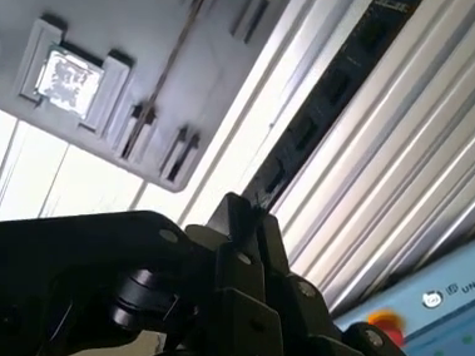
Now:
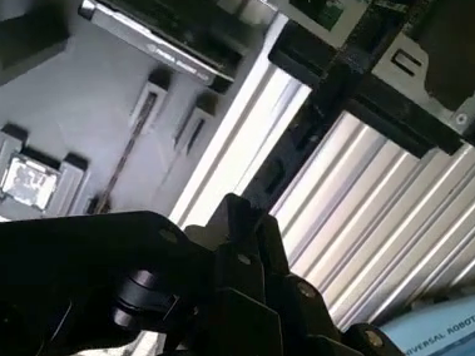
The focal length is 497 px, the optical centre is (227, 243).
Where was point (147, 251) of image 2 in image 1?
on the gripper
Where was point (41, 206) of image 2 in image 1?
[81, 111]
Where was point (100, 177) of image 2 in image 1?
[147, 78]
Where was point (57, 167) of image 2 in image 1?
[99, 64]
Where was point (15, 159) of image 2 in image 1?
[54, 53]
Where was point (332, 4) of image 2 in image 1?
out of view
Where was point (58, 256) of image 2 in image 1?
on the gripper
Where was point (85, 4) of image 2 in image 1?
out of view
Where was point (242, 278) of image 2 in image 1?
on the gripper
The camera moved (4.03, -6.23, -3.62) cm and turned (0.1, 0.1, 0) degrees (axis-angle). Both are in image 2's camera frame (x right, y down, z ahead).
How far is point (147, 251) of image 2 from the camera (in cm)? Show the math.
In image 1: it moves with the camera, so can't triangulate
Estimated depth ≈ 10.2 cm
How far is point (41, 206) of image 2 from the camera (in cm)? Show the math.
In image 1: (81, 111)
Lens distortion: small
Corrected for the turn = (81, 111) rotated by (-0.1, -0.1, 0) degrees = (80, 112)
Shift in y = 112 - 206 = -94 px
Pixels from centre = 112 - 243 = -131 px
Depth = (focal length * move down - pixels from centre * move ahead) / shift = (497 * (-6.23) - (-131) * (-3.62)) / (-94) = (-3096.31 - 474.22) / (-94) = -3570.53 / (-94) = 38.0 cm
